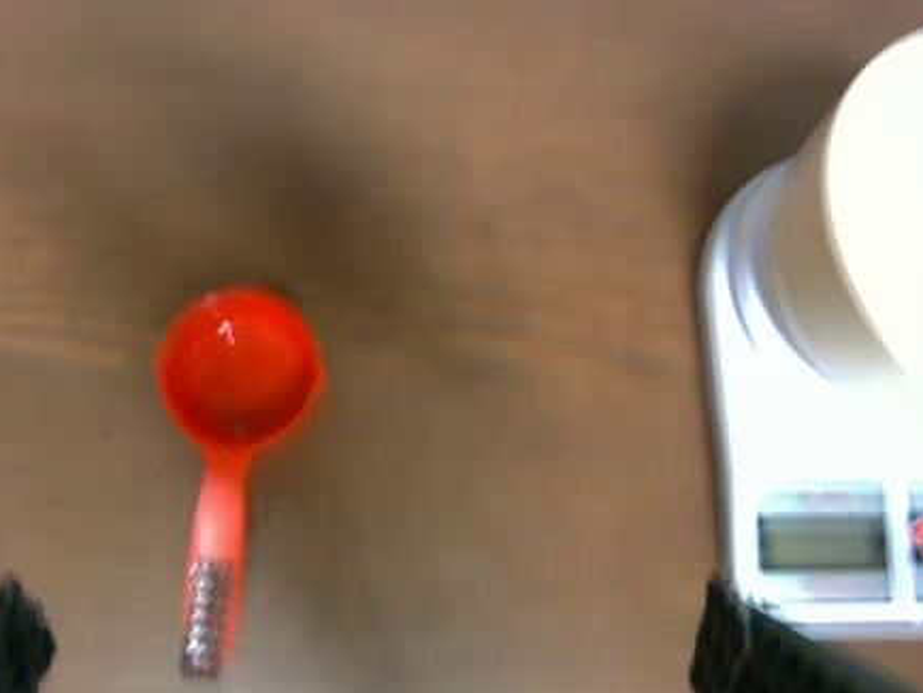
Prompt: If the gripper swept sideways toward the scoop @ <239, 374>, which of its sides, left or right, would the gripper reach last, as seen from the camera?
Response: left

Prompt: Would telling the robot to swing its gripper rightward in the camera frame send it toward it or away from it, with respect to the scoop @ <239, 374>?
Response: away from it

